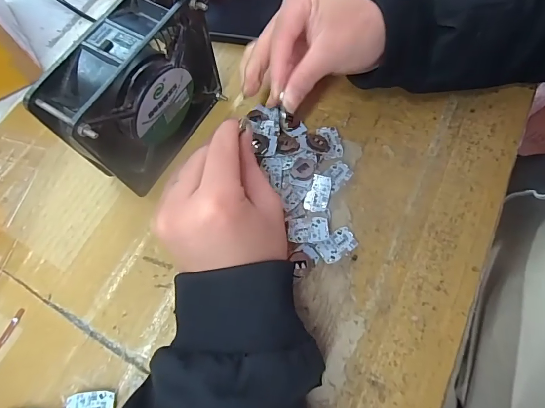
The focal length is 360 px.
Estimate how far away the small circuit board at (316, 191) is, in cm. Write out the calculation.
Opposite edges: (322, 175), (313, 212)
Physical size ≈ 3.0 cm
Size in pixels = √((322 − 313)² + (212 − 175)²) = 38 px
Depth = focal length × physical size ÷ size in pixels = 360 × 3.0 ÷ 38 = 28.4 cm
